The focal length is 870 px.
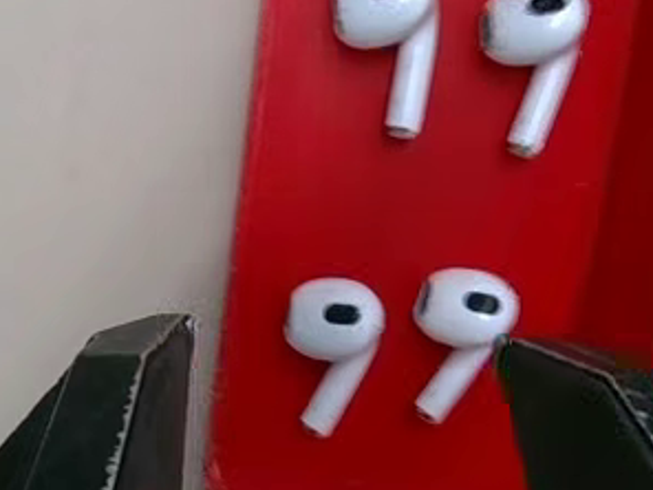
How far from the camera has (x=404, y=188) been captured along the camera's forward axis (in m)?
0.163

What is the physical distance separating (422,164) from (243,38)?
1.56 inches

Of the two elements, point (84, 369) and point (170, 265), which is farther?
point (170, 265)

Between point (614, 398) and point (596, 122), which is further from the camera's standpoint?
point (596, 122)

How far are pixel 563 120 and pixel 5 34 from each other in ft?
0.334

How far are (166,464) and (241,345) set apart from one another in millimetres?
76

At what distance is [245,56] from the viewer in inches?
6.19

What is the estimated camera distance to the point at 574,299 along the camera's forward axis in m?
0.171

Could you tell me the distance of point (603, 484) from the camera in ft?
0.253

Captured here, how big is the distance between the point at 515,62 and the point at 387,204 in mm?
33

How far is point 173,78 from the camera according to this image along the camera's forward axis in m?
0.155

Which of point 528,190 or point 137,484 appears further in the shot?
point 528,190

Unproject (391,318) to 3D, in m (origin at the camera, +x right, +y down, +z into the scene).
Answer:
(0.012, 0.014, 0.165)

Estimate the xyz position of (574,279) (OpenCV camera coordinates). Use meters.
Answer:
(0.048, 0.007, 0.171)

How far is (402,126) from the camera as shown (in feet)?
0.509

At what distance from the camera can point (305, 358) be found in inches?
6.44

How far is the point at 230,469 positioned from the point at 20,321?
0.158 feet

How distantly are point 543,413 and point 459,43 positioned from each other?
88 millimetres

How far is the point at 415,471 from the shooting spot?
0.170m

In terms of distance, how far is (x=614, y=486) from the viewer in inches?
2.94

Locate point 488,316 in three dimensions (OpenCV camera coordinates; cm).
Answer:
(2.9, 1.3, 15.8)
